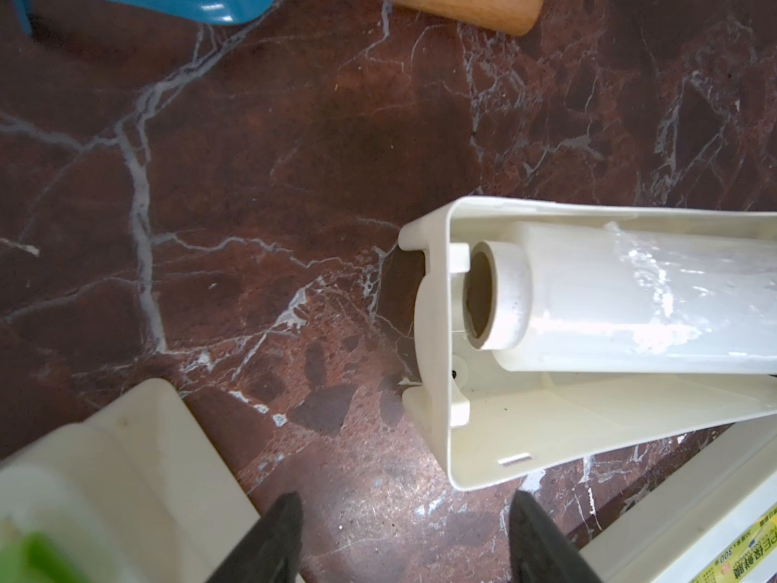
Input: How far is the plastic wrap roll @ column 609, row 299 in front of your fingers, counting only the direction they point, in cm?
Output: 4 cm.
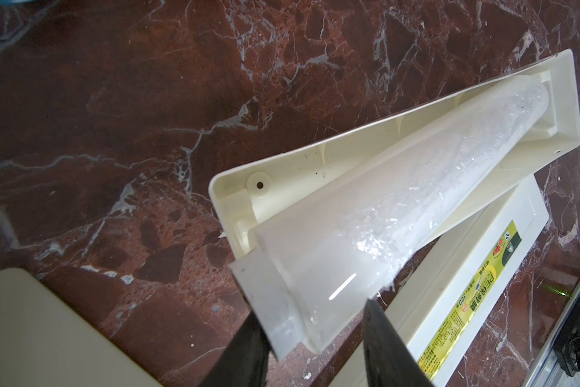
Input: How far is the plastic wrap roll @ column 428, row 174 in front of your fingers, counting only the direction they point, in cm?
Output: 5 cm.
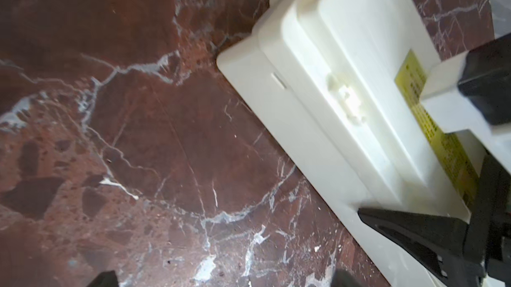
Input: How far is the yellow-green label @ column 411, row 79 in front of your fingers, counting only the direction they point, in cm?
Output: 11 cm.
